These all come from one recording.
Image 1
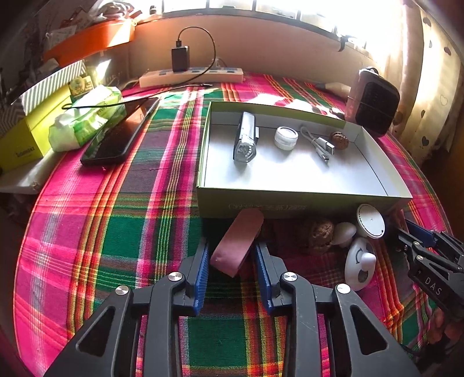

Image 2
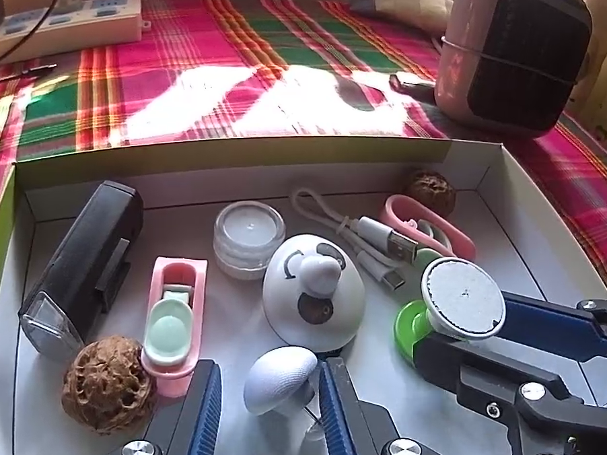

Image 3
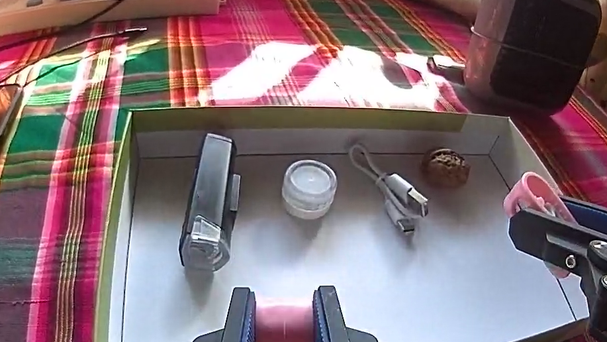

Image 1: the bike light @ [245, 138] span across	0.020 metres
